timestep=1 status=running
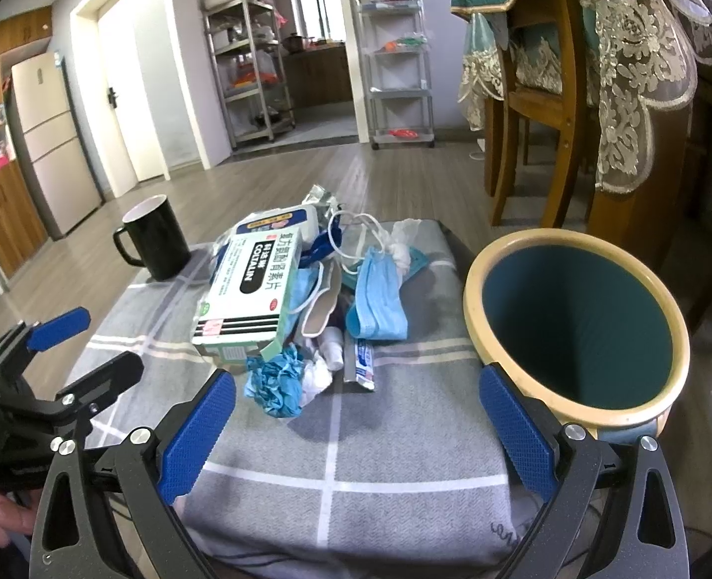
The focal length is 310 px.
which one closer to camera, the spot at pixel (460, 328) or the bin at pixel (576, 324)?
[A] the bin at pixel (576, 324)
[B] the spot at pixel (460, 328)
[B]
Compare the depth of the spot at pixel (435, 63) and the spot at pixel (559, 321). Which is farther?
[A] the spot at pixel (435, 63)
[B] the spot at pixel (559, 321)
[A]
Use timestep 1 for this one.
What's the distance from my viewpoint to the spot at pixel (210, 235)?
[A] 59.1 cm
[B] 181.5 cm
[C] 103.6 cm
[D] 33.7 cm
[C]
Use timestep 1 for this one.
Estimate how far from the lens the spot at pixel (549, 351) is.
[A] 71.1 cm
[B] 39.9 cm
[B]
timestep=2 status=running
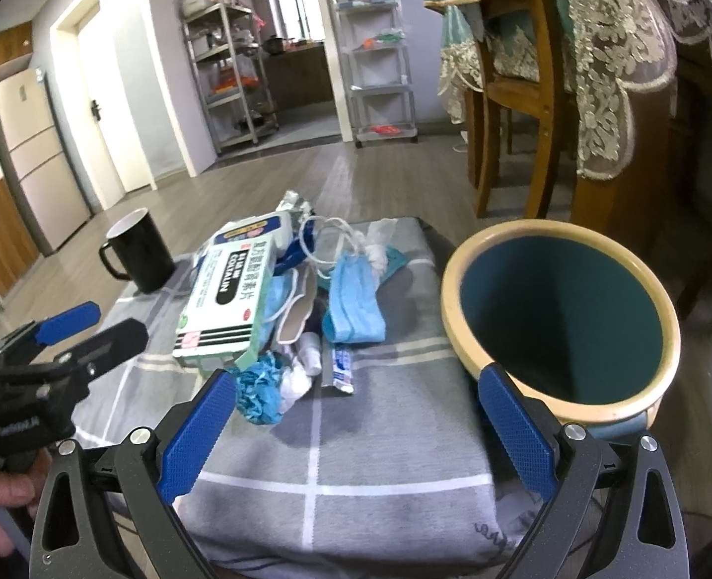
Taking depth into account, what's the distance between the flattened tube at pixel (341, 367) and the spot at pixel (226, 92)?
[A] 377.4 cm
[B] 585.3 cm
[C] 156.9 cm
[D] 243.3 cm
[D]
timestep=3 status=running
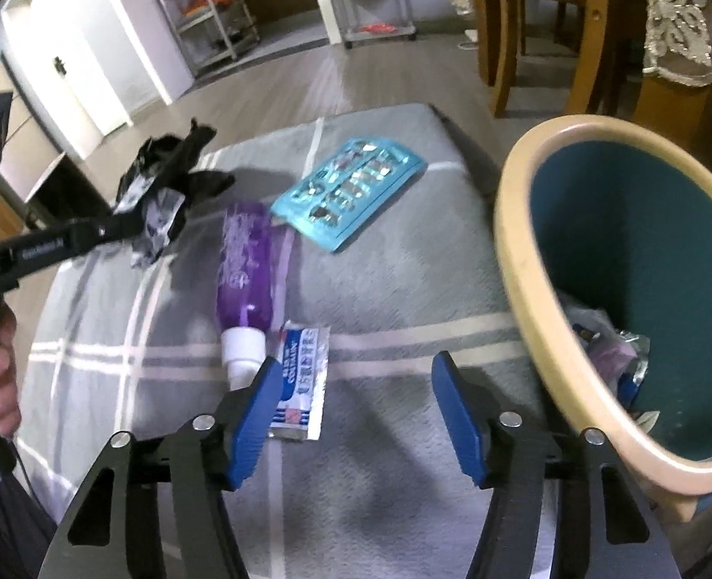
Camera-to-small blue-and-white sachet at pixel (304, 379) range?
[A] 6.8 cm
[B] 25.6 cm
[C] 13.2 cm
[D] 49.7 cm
[C]
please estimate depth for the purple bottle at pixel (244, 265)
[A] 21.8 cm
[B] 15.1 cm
[B]
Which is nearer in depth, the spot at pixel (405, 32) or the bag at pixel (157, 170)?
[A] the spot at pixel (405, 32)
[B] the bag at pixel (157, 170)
[B]
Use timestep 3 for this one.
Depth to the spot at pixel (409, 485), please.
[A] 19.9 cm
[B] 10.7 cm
[B]
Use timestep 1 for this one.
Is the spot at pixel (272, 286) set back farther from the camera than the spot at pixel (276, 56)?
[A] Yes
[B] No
[B]
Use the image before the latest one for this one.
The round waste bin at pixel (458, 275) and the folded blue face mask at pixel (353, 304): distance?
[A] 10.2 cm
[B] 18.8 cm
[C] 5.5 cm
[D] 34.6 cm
[A]
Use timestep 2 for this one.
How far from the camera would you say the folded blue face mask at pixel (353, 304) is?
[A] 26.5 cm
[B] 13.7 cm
[A]
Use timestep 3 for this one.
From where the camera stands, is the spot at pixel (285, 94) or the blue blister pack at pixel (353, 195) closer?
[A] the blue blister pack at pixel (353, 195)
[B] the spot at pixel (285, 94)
[A]
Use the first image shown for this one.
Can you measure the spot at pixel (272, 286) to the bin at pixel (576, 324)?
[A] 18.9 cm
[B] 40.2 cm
[B]
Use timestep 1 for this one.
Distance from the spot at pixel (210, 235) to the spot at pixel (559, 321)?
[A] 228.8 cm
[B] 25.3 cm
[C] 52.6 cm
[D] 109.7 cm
[D]
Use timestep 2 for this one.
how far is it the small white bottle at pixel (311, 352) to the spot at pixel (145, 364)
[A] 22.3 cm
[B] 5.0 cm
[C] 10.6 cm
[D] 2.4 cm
[A]
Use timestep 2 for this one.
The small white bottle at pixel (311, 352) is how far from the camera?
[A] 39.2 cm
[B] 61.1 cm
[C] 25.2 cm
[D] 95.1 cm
[C]
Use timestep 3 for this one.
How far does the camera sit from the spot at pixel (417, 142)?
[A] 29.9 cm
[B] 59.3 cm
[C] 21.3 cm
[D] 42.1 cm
[C]
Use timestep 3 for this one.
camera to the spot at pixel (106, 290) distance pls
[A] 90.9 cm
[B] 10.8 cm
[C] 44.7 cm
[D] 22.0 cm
[D]
